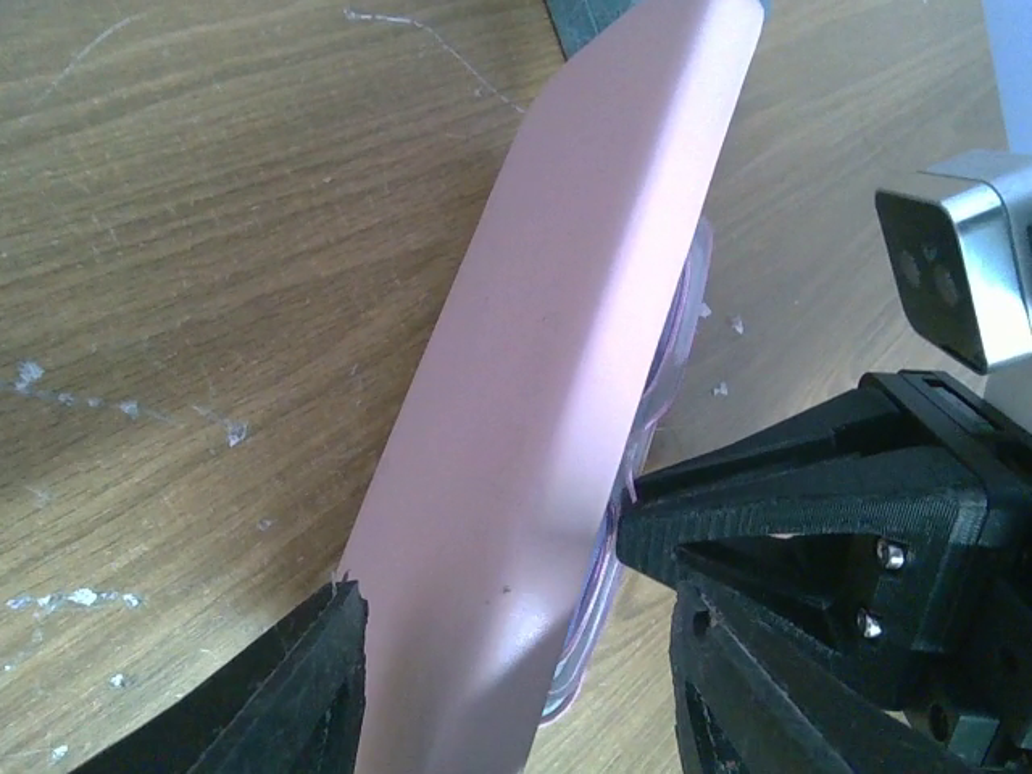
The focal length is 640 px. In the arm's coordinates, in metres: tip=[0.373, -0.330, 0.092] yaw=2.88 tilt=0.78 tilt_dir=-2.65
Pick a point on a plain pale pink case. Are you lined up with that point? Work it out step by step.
Plain pale pink case: pixel (468, 555)
Spot straight below the gripper: (518, 620)
Error right in the picture ≈ -0.005 m
Error up in the picture ≈ 0.009 m
Picture right, in the arm's axes = (cos(yaw), sin(yaw)) = (cos(2.88), sin(2.88)) = (-0.966, 0.259)
Picture up, in the arm's axes = (-sin(yaw), cos(yaw)) = (-0.259, -0.966)
Move = error right × picture right + error up × picture up = -0.005 × (-0.966, 0.259) + 0.009 × (-0.259, -0.966) = (0.002, -0.010) m
Goal = tip + move = (0.373, -0.330) + (0.002, -0.010) = (0.375, -0.340) m
Length of the move = √(0.002² + (-0.010)²) = 0.010 m
Lined up (within 0.02 m)? 0.010 < 0.02, so yes
